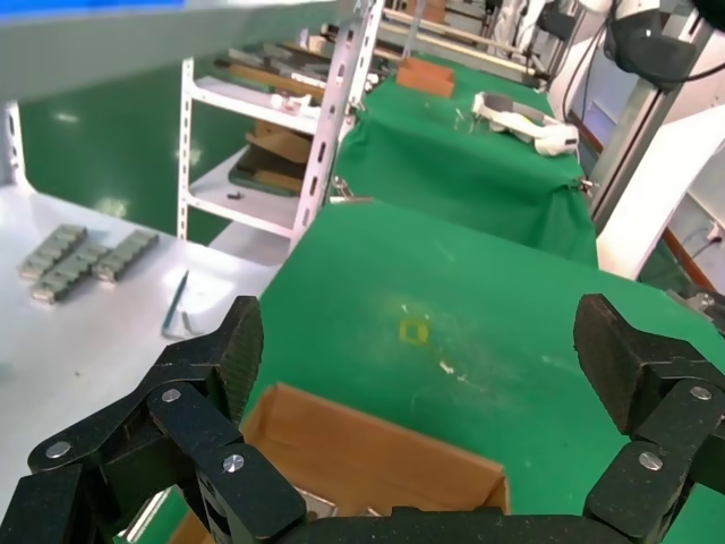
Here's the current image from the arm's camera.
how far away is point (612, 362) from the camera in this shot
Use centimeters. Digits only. 13
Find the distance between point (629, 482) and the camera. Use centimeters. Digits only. 8
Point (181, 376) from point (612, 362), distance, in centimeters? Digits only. 11
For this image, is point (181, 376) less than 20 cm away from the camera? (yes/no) yes
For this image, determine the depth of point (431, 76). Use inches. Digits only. 61
